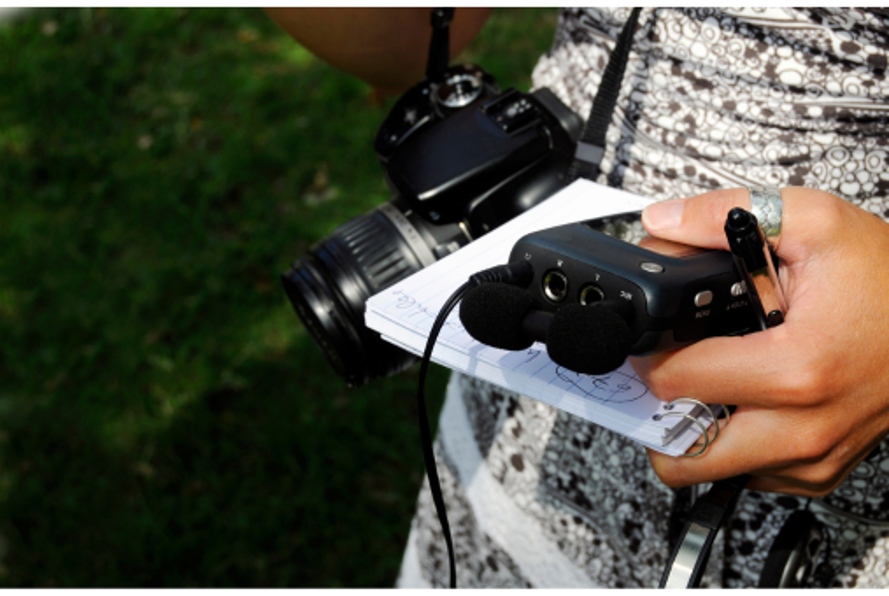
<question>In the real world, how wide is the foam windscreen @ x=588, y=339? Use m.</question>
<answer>I'd say 0.026 m.</answer>
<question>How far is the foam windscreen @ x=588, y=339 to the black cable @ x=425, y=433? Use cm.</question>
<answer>About 8.8 cm.</answer>
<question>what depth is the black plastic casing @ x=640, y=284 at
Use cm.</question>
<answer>Roughly 38.5 cm.</answer>
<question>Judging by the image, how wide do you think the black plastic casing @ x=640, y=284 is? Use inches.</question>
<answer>Somewhere near 1.8 in.</answer>
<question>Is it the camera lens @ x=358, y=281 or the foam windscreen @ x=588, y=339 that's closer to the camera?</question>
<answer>The foam windscreen sits closer.</answer>
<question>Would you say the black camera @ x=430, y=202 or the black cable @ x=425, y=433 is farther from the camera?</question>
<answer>The black camera is the farther one.</answer>
